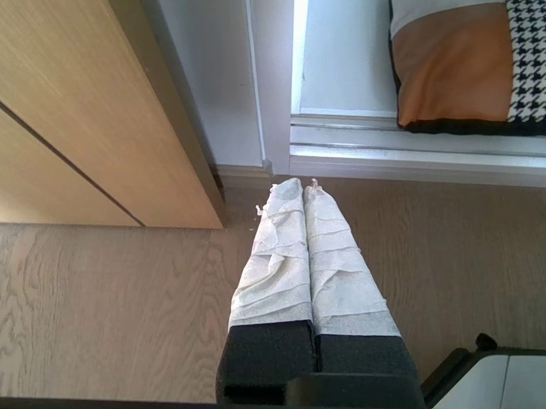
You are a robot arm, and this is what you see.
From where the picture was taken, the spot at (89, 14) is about 0.248 metres away.
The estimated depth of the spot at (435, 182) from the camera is 0.779 metres.
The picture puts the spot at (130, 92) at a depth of 0.328 metres.
